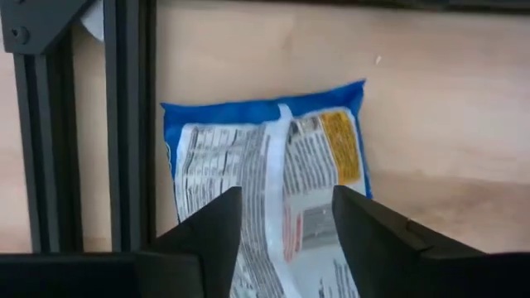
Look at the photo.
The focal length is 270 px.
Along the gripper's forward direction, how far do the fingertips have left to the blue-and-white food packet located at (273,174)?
2.0 cm
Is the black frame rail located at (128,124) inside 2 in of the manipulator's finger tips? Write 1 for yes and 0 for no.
0
